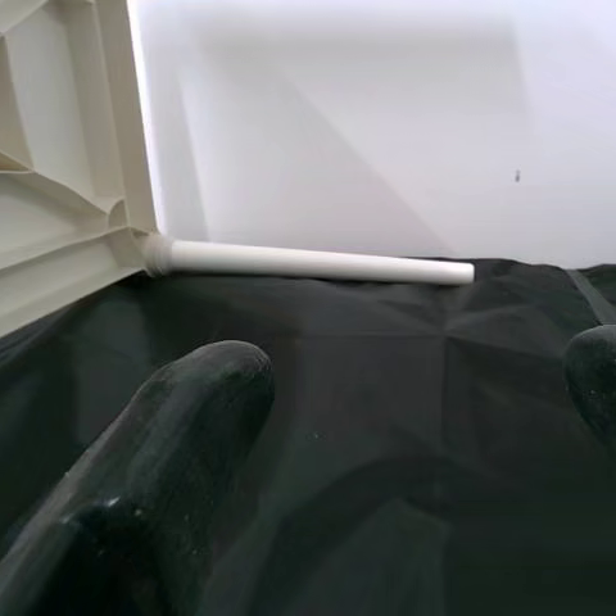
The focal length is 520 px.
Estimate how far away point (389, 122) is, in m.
0.63
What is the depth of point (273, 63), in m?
0.62
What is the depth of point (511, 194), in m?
0.63
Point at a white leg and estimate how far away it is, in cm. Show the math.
Location: (167, 256)
Edge pixels: (144, 254), (472, 266)
Apparent size = sqrt((472 - 144)**2 + (266 - 254)**2) = 328 px
True size ~ 37.6 cm
Depth = focal length * true size / apparent size = 520 * 37.6 / 328 = 59.6 cm
